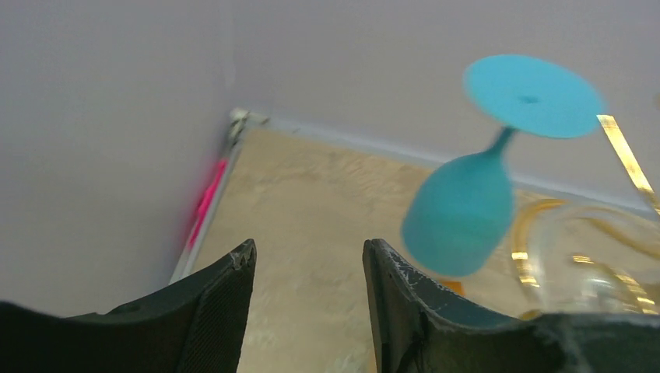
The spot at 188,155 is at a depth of 16.7 in.
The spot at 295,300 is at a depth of 16.6 in.
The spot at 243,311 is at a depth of 4.9 in.
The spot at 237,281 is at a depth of 4.6 in.
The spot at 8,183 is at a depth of 7.1 in.
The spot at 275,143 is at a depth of 22.3 in.
